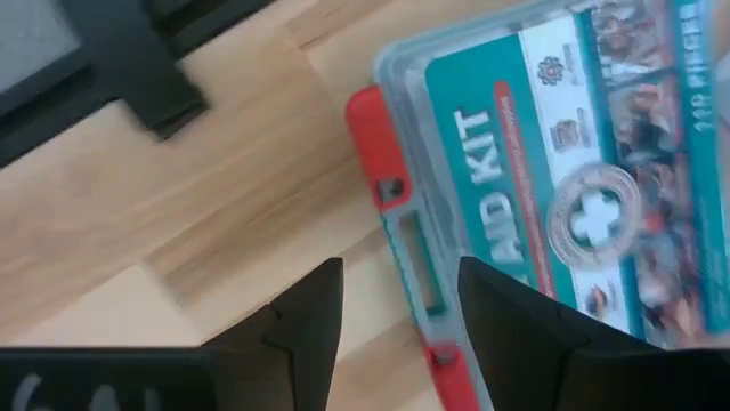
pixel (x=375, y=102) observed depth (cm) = 11.5
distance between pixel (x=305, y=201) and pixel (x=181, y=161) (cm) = 5.2
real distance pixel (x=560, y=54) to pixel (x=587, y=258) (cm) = 6.9
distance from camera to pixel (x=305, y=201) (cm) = 15.9
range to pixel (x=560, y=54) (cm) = 11.4
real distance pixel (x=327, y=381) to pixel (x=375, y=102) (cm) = 8.0
